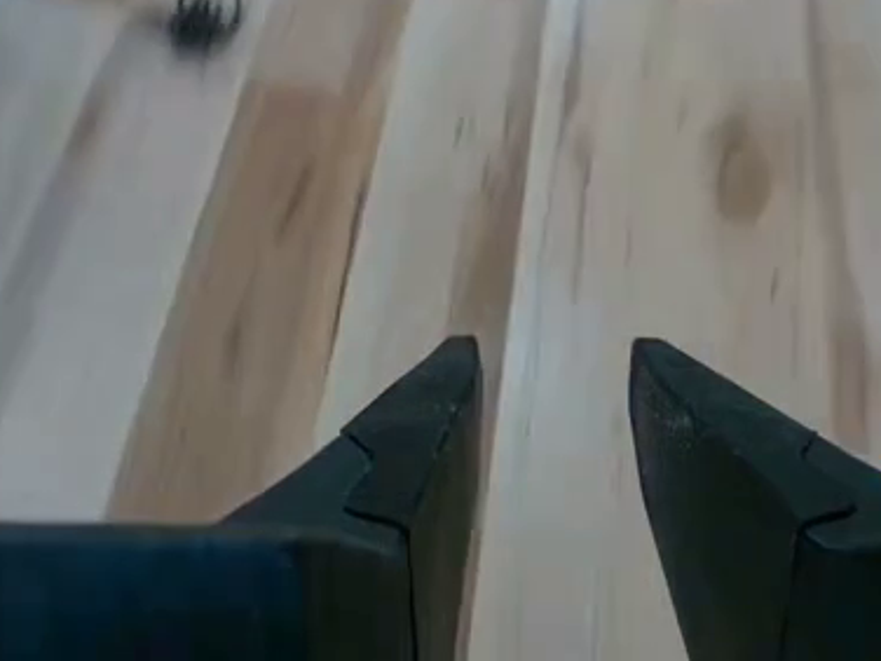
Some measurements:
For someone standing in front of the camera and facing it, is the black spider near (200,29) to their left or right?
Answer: right
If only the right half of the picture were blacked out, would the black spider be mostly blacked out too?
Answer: no
